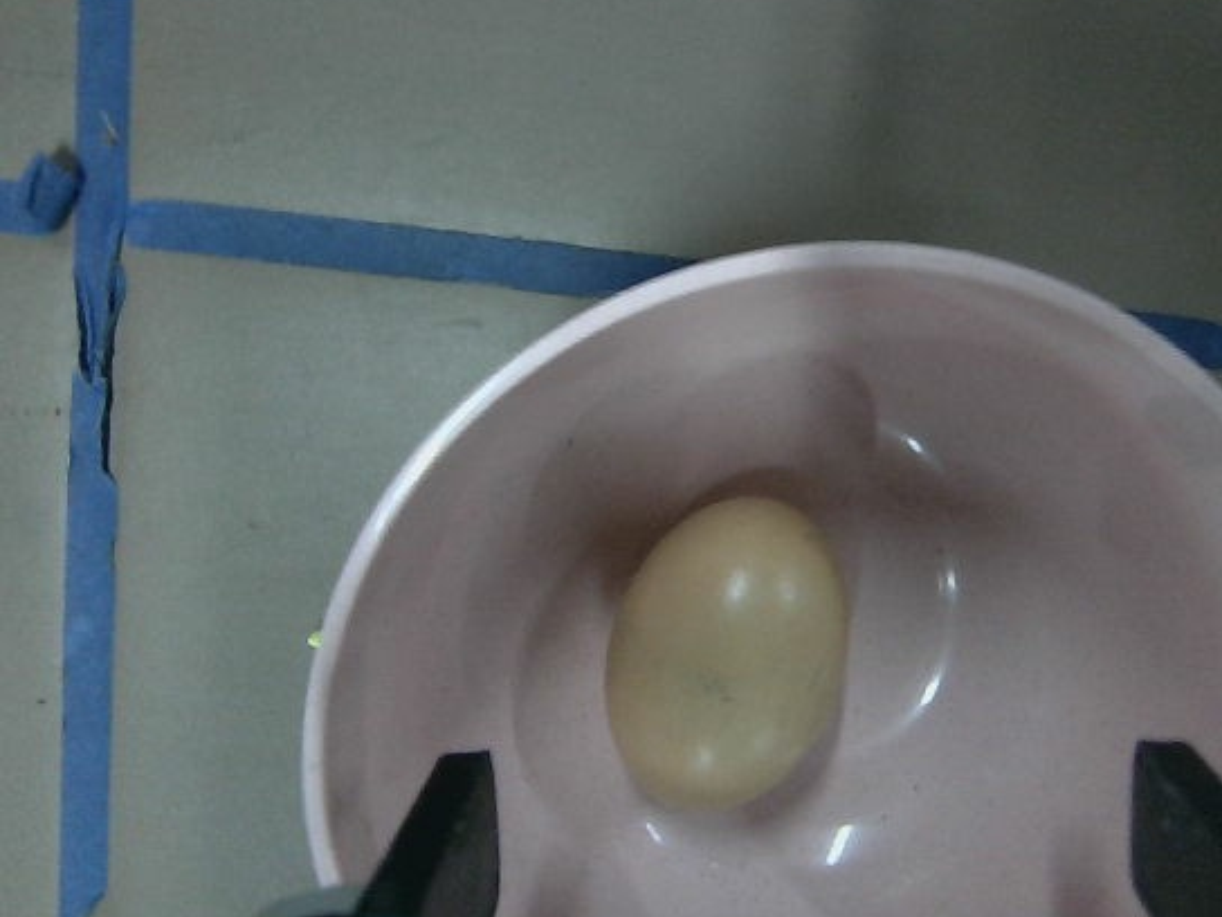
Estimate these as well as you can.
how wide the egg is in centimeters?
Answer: My estimate is 4.1 cm.
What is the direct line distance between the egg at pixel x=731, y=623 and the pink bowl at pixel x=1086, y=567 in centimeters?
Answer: Close to 6.5 cm.
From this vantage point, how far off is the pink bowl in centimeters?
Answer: 18.6 cm.
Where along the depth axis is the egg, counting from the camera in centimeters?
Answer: 17.4 cm from the camera.
